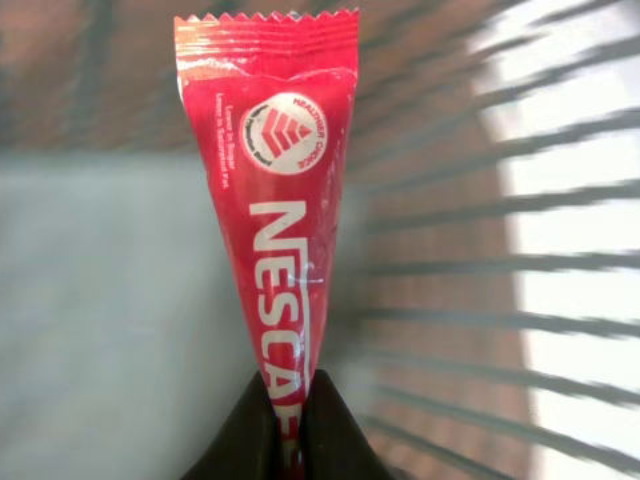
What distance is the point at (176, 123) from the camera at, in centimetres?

Around 24.2 centimetres.

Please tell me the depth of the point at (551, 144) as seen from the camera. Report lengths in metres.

0.253 metres.

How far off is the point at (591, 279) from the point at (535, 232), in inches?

Just about 1.5 inches.

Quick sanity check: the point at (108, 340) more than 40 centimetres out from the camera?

no

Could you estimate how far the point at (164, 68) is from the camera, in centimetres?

It's 18.5 centimetres away.

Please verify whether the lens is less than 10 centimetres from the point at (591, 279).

no

